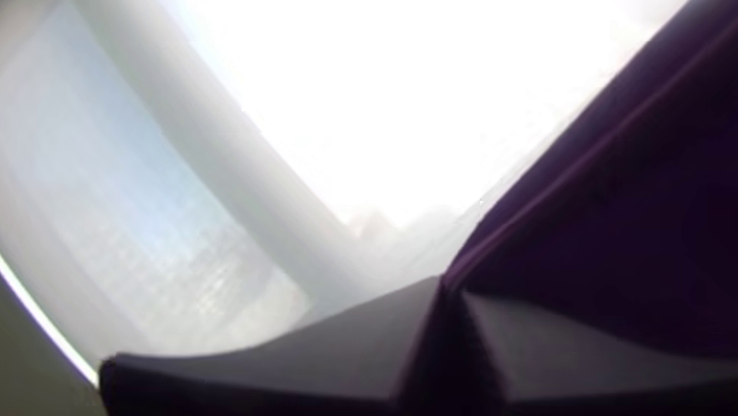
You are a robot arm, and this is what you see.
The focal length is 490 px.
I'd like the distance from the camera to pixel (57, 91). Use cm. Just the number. 82.3
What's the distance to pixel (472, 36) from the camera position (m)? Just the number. 0.817
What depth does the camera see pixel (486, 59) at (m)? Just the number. 0.822
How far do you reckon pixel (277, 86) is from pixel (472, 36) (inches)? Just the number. 13.9
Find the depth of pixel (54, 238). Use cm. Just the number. 86.9
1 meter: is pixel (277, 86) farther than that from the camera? nope
